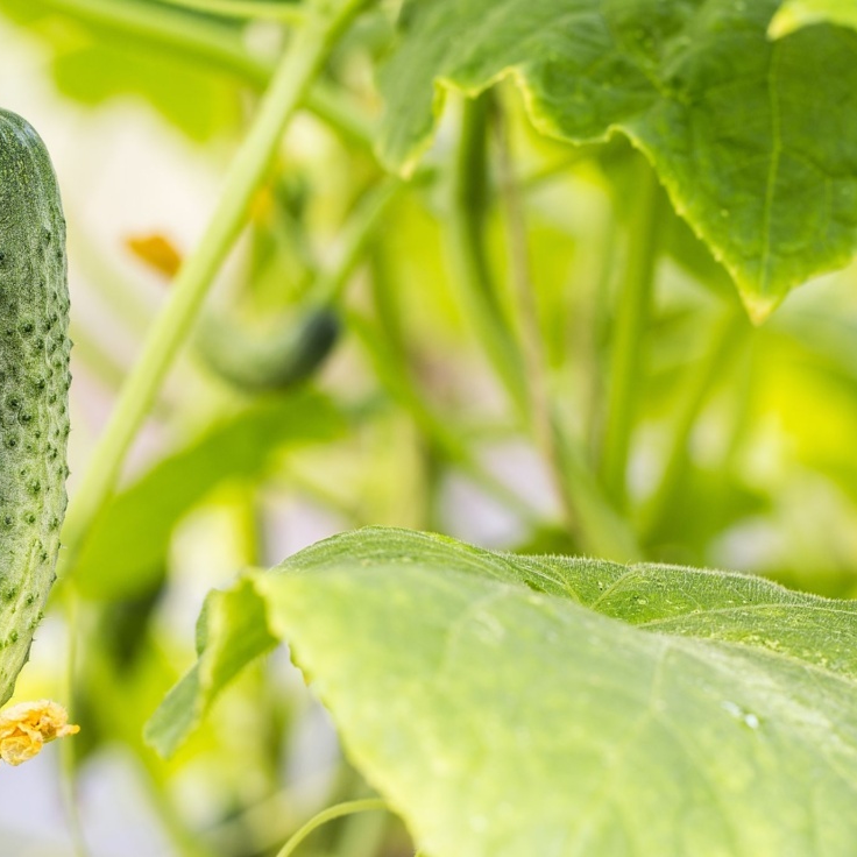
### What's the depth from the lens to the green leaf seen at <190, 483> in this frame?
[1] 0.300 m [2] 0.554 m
[2]

